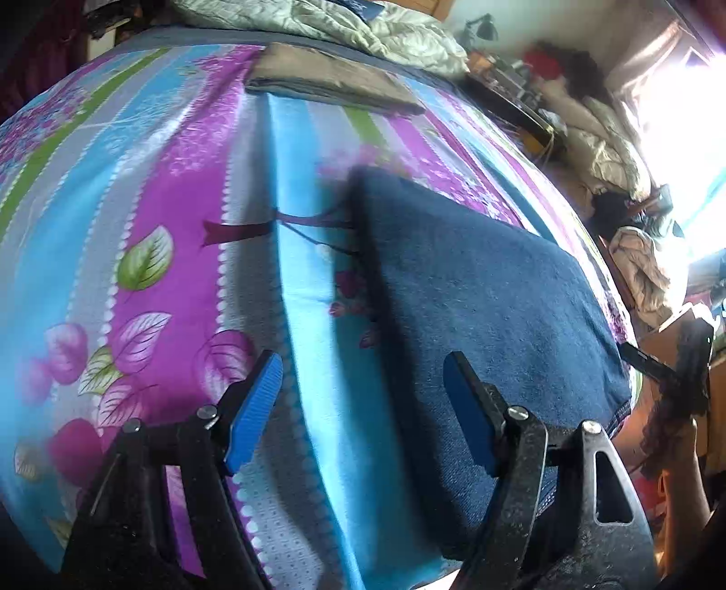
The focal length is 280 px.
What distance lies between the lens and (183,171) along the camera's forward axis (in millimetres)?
182

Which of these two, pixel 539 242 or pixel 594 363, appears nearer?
pixel 594 363

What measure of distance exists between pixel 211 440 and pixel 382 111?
47.5cm

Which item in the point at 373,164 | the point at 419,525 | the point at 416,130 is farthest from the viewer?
the point at 416,130

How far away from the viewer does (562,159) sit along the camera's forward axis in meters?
1.198

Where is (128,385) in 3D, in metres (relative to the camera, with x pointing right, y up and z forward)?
(-0.116, -0.046, 0.101)

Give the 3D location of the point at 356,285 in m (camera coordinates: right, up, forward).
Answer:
(-0.001, 0.006, 0.173)

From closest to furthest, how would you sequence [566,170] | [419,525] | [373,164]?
[419,525], [373,164], [566,170]

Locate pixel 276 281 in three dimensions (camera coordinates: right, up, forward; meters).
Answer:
(-0.049, 0.008, 0.162)

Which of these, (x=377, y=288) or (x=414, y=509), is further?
(x=377, y=288)

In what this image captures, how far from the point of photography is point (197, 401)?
4.41 inches

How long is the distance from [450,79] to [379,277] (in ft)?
4.426

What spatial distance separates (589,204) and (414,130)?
1.385m

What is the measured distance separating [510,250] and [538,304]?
0.196ft

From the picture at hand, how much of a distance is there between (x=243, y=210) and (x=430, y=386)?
16.9cm

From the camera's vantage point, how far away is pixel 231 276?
0.154 metres

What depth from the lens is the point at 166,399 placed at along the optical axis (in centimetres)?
10.6

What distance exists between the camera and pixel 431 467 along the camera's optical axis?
4.55 inches

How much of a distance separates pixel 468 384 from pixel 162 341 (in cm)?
14.4

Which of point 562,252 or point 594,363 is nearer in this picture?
point 594,363

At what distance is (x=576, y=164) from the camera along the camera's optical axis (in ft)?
3.652

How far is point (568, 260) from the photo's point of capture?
29.5 centimetres

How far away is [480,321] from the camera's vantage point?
18.0cm
